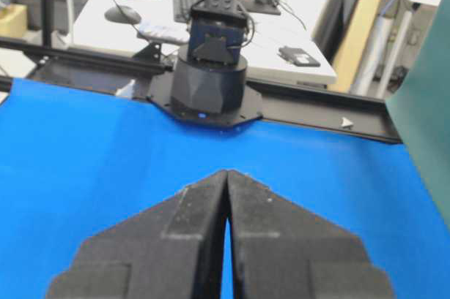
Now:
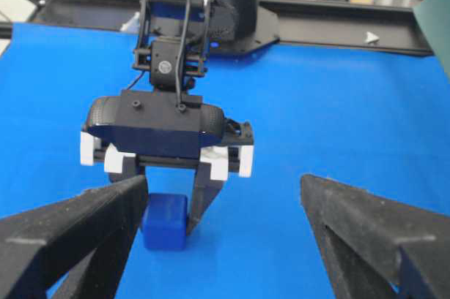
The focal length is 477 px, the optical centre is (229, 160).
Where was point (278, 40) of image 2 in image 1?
[261, 117]
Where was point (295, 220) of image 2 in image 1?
hidden
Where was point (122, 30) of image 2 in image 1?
[117, 94]
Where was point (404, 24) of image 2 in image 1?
[377, 113]
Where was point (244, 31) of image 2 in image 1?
[230, 105]
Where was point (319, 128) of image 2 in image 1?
[294, 201]
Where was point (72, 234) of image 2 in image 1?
on the gripper
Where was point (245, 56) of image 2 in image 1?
[230, 129]
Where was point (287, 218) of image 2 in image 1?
hidden
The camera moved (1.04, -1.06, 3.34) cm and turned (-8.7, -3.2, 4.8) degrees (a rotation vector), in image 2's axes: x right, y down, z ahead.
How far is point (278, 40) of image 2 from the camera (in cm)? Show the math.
Match in image 1: (261, 117)
Lens distortion: small
Without the rotation = (261, 117) rotated by (8.7, 3.2, -4.8) degrees = (282, 38)
Shift in x = 282 - 278 = 4 px, too small to triangulate
Depth ≈ 73.2 cm
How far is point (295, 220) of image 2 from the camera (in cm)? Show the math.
Match in image 1: hidden, so can't triangulate
Depth ≈ 50.2 cm
